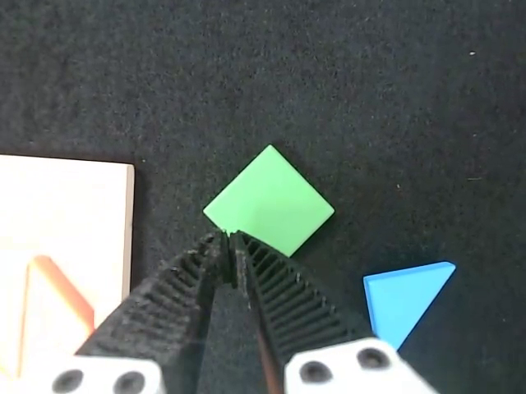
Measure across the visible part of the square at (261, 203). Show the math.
True size ~ 3.5 cm
Edge pixels: (235, 177), (302, 244)
Apparent size = sqrt((302 - 235)**2 + (244 - 177)**2) = 95 px
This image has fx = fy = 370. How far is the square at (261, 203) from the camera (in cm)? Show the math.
Depth = focal length * true size / apparent size = 370 * 3.5 / 95 = 13.6 cm
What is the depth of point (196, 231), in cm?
14.7
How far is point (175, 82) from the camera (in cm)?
14.5
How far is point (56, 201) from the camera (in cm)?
14.3
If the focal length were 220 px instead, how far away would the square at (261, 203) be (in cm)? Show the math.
Depth = focal length * true size / apparent size = 220 * 3.5 / 95 = 8.1 cm
